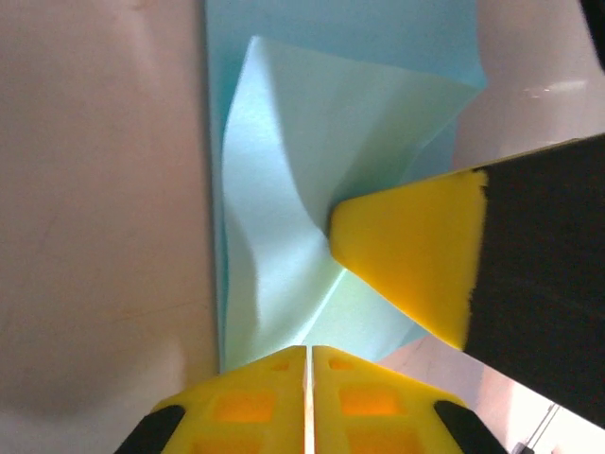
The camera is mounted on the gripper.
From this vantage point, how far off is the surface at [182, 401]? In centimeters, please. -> 6.5cm
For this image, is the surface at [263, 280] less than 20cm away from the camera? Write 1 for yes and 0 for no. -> 1
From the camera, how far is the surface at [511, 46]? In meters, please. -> 0.145m
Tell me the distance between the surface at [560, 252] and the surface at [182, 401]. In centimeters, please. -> 6.9cm
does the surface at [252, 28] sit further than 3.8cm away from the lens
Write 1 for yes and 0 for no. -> 1
